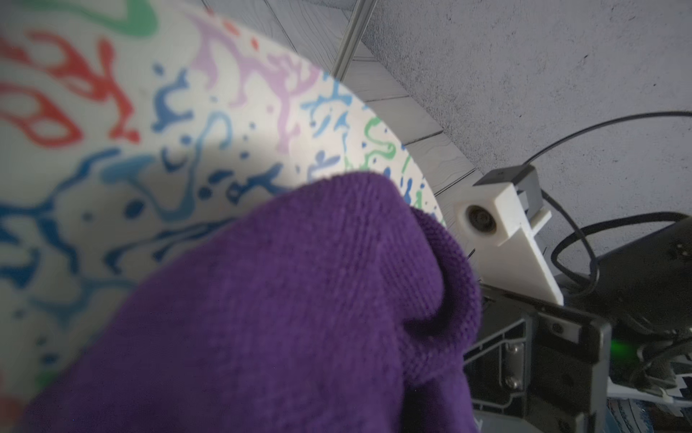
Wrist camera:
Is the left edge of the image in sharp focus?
No, the left edge of the image looks blurry.
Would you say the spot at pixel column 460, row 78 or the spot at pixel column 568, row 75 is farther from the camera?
spot at pixel column 460, row 78
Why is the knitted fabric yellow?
The knitted fabric is purple, not yellow.
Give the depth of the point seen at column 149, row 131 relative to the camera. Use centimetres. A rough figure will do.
5
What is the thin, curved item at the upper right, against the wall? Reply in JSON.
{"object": "black cable"}
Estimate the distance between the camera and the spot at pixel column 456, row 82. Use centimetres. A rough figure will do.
56
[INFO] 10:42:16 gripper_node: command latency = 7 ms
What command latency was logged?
The logged command latency was 7 ms.
